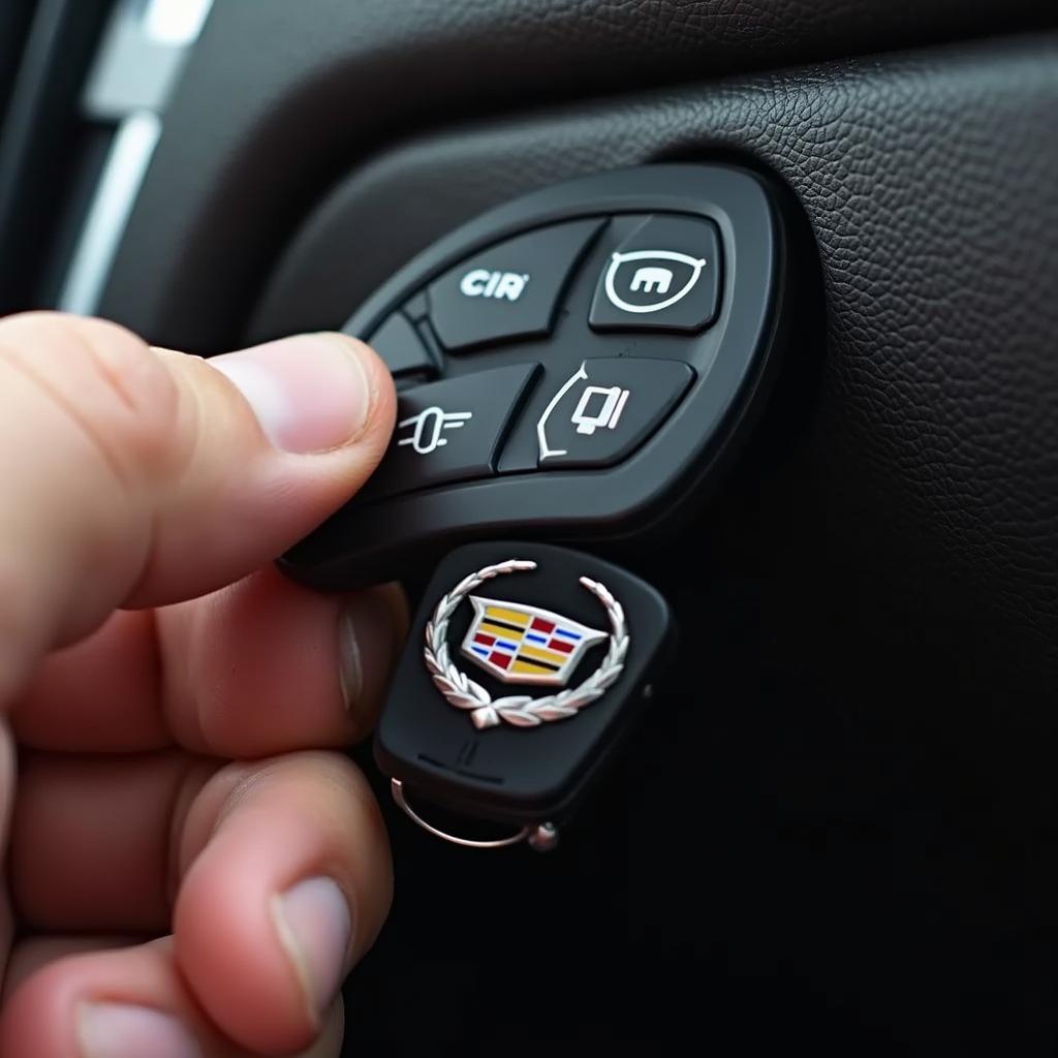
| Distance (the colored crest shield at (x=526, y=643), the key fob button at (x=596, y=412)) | 29 mm. |
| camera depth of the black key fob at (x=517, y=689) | 221 mm. |
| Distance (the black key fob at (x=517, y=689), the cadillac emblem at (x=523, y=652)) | 4 mm. |
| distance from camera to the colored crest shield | 223 mm. |
